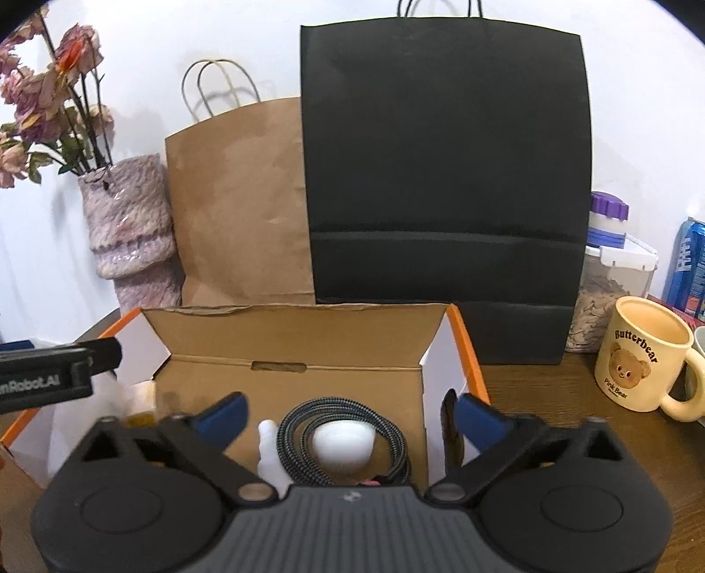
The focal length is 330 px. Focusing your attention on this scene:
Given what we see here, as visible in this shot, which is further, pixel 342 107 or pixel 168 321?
pixel 168 321

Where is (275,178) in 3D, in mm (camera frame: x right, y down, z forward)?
(-82, -146, 313)

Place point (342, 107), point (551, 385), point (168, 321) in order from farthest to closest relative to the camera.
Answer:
point (168, 321)
point (551, 385)
point (342, 107)

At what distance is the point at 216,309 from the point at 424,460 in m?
0.233

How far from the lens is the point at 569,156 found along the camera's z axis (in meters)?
0.203

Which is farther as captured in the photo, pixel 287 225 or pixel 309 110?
pixel 287 225

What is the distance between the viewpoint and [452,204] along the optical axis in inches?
9.90

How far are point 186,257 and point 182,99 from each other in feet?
0.758

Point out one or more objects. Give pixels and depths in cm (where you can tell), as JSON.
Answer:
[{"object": "small white bottle", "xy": [267, 445], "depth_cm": 20.3}, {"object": "blue can", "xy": [690, 265]}, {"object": "bear mug", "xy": [639, 357]}, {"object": "box", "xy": [291, 340], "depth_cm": 30.6}, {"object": "coiled braided cable", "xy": [397, 445]}, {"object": "white ribbed cap", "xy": [344, 443], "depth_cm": 19.8}]

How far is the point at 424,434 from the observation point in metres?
0.235

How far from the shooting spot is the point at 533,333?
0.930ft

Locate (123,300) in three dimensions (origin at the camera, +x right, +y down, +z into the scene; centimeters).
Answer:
(-32.2, -2.5, 37.4)

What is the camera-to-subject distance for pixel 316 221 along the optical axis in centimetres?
27.9

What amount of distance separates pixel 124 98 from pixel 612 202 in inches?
26.08

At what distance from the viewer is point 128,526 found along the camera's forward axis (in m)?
0.038

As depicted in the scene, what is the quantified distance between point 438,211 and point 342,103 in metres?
0.122

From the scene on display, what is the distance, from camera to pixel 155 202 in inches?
13.73

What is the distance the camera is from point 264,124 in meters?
0.292
